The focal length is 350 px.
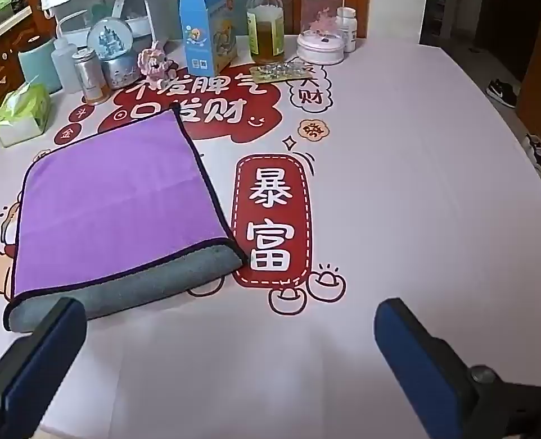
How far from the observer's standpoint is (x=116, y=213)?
1.389 ft

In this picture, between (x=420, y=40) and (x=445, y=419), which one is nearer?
(x=445, y=419)

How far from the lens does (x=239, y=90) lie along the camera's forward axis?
0.614 meters

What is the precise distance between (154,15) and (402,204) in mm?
643

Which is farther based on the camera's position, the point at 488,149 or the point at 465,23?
the point at 465,23

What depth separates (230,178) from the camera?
468 millimetres

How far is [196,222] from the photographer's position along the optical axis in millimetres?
416

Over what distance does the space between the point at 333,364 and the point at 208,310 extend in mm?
141

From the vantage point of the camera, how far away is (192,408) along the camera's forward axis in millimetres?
285

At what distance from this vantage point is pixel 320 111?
567 mm

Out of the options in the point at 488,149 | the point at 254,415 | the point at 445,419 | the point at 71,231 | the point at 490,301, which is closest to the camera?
the point at 445,419

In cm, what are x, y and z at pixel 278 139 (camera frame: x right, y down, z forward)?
(1.3, -12.3, 52.0)

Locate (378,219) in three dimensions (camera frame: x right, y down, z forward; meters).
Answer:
(0.138, 0.001, 0.424)

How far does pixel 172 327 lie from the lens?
336 mm

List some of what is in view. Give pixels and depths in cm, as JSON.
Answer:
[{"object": "towel", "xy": [115, 206], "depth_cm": 43.1}]

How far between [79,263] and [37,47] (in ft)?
1.794

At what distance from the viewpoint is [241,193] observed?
0.452m

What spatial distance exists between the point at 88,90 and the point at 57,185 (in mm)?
240
